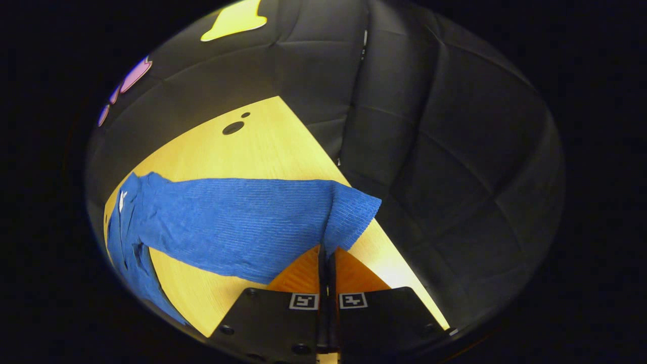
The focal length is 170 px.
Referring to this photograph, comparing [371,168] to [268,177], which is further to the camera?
[371,168]

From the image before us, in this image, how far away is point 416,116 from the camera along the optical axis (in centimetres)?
38.3

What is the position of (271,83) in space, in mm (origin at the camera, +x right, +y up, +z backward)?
(-159, 347, -371)

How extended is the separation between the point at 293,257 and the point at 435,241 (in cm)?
57.6

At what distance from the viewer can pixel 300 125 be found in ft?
0.997

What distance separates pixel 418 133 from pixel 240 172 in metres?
0.480

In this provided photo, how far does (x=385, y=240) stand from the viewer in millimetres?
153

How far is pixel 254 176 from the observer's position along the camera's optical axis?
21.6 cm

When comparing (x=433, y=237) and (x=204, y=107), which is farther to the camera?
(x=433, y=237)

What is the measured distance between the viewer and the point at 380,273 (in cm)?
13.1

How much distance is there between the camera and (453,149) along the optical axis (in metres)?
0.315

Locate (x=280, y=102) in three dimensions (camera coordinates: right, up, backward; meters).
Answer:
(-0.122, 0.264, -0.387)

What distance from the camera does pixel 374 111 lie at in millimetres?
477

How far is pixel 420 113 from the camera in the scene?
368mm

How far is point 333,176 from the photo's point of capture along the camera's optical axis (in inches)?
8.40

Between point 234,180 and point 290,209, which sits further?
point 234,180

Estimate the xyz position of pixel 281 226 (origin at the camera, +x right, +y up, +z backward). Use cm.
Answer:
(-4.5, -4.9, -16.3)

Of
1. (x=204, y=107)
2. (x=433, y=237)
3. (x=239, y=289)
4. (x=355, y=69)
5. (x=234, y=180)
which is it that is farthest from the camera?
(x=433, y=237)

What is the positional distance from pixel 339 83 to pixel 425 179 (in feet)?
1.514

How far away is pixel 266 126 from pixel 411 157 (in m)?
0.448

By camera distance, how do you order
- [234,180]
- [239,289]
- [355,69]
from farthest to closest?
[355,69], [234,180], [239,289]

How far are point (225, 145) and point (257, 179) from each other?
6.00 inches

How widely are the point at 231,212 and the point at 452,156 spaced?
0.494 meters
